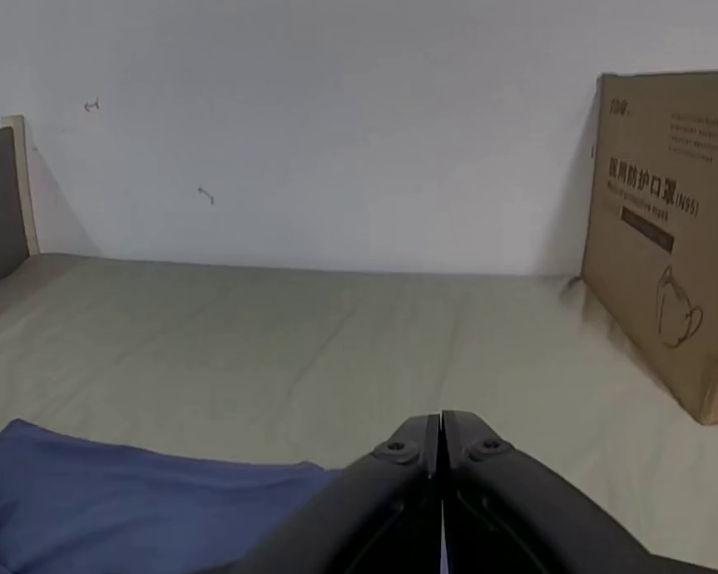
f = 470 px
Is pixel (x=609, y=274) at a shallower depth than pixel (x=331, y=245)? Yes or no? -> Yes
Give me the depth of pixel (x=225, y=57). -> About 98.3cm
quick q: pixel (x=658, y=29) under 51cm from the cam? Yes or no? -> No
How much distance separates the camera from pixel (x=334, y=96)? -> About 99.4cm
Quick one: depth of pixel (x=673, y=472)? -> About 47.0cm
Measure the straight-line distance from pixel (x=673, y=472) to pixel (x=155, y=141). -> About 122.3cm
